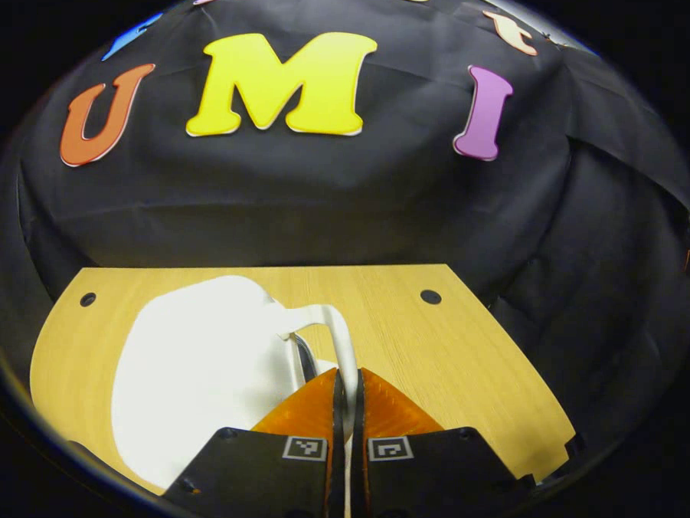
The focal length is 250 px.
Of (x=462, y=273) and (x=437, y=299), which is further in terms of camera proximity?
(x=462, y=273)

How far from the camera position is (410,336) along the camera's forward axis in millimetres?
413

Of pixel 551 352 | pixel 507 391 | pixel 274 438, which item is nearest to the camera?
pixel 274 438

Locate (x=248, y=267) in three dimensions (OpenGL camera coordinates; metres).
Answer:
(-0.228, -0.022, -0.540)

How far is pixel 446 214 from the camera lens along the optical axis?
0.55m

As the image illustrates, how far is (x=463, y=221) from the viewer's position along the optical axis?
0.57 m

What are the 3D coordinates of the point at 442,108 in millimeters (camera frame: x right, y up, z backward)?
(198, 361, -386)

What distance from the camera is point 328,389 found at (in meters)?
0.11

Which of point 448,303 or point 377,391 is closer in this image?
point 377,391

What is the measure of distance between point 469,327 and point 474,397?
0.596 feet

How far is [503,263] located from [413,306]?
1.338 feet

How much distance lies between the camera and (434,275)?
605mm

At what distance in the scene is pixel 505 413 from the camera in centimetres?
25.6

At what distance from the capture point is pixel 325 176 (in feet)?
1.46

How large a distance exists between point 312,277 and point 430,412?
39.4 centimetres

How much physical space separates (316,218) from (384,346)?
1.033 ft

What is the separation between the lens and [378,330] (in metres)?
0.42
